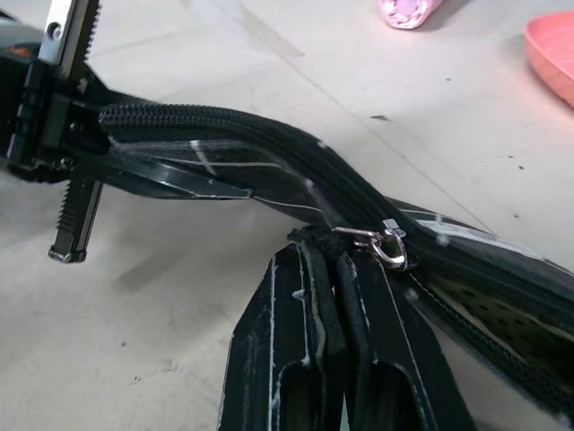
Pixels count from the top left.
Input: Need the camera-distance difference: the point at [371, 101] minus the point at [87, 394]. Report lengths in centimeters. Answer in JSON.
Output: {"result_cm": 11.7}
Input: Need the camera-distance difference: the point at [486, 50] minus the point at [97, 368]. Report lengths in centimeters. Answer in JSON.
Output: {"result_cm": 14.8}
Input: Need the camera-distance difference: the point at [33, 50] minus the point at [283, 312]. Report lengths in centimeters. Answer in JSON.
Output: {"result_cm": 6.4}
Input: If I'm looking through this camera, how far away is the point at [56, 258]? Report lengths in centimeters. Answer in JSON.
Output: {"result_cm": 15.5}
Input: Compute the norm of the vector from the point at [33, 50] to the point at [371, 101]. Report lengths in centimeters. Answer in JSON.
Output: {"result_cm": 21.2}
